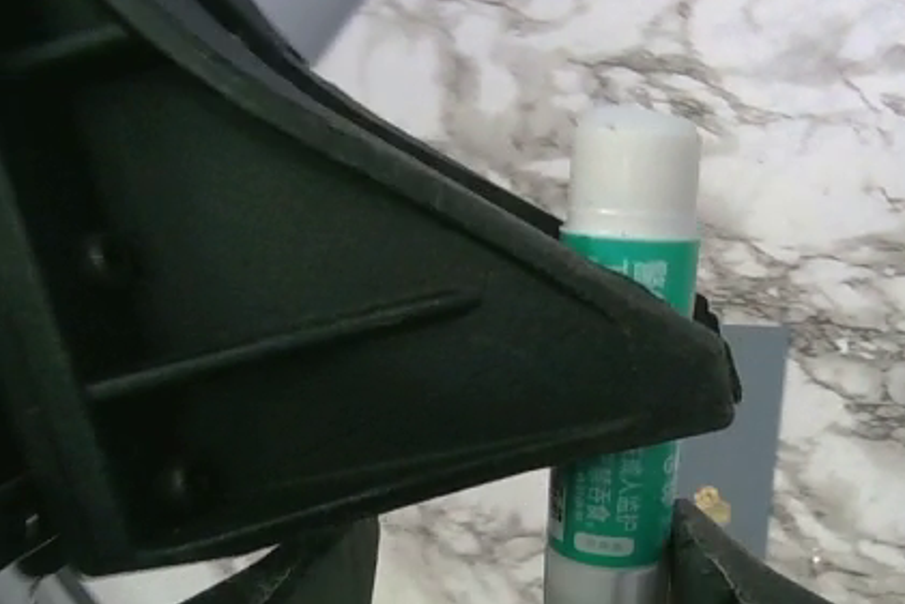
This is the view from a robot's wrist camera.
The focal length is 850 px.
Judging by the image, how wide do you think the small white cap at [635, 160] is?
roughly 16 mm
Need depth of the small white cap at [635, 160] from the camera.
roughly 108 mm
